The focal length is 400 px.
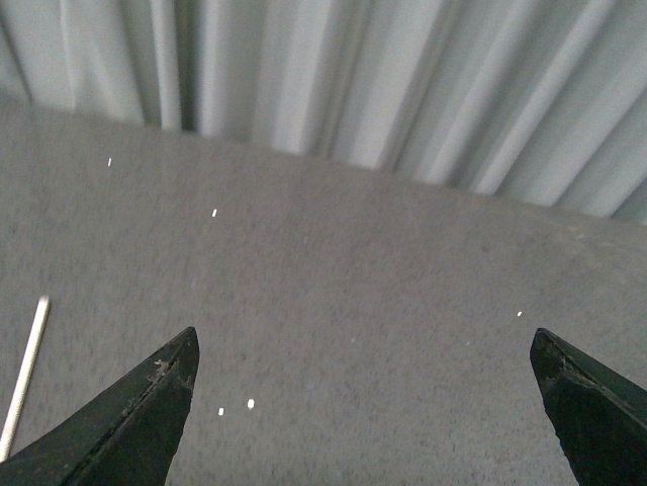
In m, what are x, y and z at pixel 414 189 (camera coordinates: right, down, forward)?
(0.144, -0.092, 0.638)

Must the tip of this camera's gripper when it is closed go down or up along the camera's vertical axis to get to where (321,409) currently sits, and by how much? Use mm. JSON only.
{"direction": "down", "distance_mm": 113}

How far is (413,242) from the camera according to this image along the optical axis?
53.4 centimetres

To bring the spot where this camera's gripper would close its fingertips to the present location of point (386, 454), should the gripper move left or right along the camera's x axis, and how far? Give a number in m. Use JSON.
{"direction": "right", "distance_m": 0.043}

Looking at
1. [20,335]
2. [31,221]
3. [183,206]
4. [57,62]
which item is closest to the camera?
[20,335]

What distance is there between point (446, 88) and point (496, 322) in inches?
13.72

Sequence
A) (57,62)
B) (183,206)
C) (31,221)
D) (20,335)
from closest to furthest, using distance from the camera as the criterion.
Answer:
1. (20,335)
2. (31,221)
3. (183,206)
4. (57,62)

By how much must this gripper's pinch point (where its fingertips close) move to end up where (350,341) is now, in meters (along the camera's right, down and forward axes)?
(0.018, 0.069, 0.293)

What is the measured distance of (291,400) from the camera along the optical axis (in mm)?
336

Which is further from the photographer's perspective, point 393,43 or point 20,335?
point 393,43

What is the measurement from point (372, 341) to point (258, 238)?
6.94 inches

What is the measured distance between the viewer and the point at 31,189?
17.34 inches

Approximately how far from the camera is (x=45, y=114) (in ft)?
1.785

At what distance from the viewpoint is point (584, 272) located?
57.8 centimetres

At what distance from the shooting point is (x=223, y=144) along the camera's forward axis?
600mm

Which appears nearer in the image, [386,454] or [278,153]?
[386,454]

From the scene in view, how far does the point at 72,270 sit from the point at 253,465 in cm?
24.5

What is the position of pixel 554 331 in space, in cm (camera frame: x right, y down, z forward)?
(27.2, 9.9, 47.2)

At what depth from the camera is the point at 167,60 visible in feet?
1.743

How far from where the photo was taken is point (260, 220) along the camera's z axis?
492 mm

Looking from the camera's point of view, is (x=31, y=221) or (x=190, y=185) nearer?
(x=31, y=221)

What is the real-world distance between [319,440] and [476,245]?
14.31 inches

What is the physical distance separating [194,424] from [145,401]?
262mm

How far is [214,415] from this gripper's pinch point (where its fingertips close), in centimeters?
25.6

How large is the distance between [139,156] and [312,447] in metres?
0.421

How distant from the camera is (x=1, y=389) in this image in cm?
29.0

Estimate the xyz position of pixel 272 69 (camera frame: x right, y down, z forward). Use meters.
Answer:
(-0.073, -0.252, 0.567)
